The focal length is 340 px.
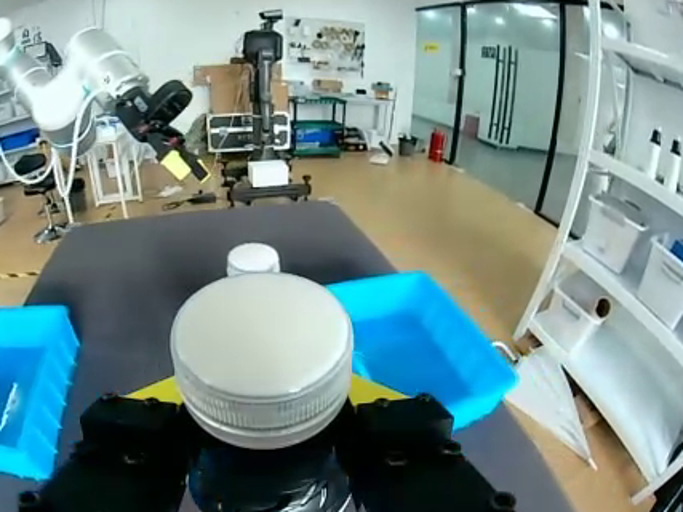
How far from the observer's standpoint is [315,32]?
3.747 m

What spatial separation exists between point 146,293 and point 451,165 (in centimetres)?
435.5

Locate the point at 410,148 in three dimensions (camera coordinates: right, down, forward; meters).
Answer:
(0.958, -1.432, 4.342)

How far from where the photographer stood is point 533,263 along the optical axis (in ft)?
7.547

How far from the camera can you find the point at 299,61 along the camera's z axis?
3881mm

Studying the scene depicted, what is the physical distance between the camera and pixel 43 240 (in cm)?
181.0

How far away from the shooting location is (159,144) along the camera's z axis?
1.315 ft

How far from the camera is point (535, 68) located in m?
2.734

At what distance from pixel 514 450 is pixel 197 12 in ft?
15.029

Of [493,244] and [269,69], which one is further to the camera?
[493,244]

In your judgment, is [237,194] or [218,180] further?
[218,180]

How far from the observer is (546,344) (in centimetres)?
133.7

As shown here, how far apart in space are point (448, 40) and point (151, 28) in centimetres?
380.0

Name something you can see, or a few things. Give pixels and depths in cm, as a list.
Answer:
- standing bottle (255, 258): 24.8 cm
- held bottle (264, 359): 7.0 cm

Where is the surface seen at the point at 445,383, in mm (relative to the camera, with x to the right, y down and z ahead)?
(138, 161, 400)

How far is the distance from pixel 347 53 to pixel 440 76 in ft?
4.276

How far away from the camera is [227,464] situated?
77 mm

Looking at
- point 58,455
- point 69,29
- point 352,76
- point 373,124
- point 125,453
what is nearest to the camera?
point 125,453
